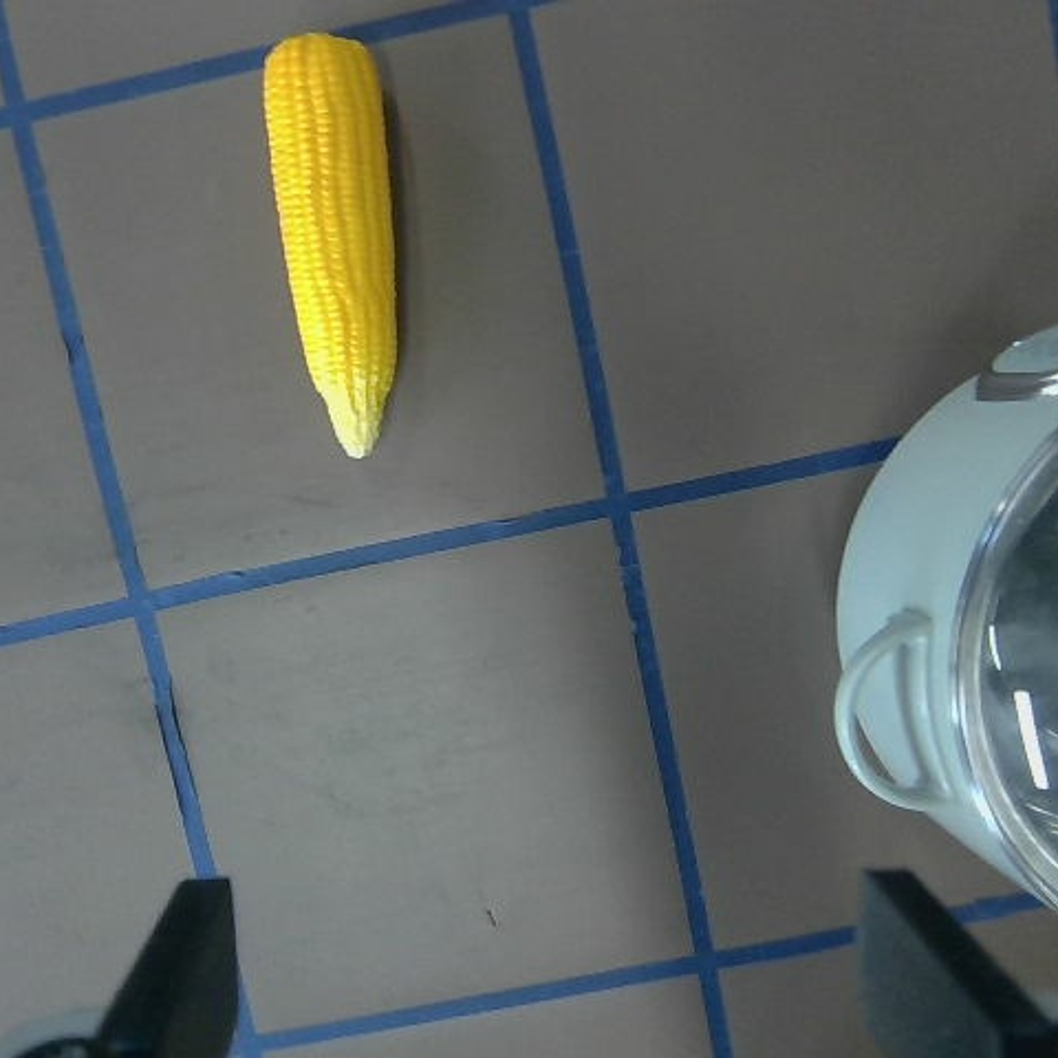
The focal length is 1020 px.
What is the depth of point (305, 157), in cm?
43.7
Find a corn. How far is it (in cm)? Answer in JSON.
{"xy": [322, 78], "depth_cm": 43.2}
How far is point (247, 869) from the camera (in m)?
0.52
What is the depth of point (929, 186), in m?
0.47
